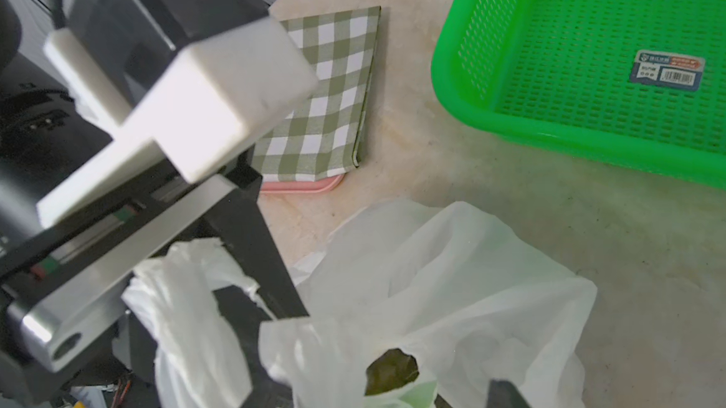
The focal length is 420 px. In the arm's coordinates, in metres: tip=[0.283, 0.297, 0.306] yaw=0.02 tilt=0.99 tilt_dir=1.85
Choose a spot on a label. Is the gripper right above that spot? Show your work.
Label: at (660, 70)
Going straight down, the gripper lands at: (515, 387)
Error right in the image: about 0.161 m
Error up in the image: about 0.243 m
Image right, in the arm's axes = (cos(yaw), sin(yaw)) = (cos(0.02), sin(0.02)) = (1.000, 0.020)
Image up, in the arm's axes = (-sin(yaw), cos(yaw)) = (-0.020, 1.000)
Move = error right * image right + error up * image up = 0.161 * (1.000, 0.020) + 0.243 * (-0.020, 1.000) = (0.156, 0.246) m
Goal = tip + move = (0.283, 0.297) + (0.156, 0.246) = (0.439, 0.543) m
Length of the move = sqrt(0.156^2 + 0.246^2) = 0.291 m
Lined up (within 0.02 m)? 0.291 >= 0.02, so no
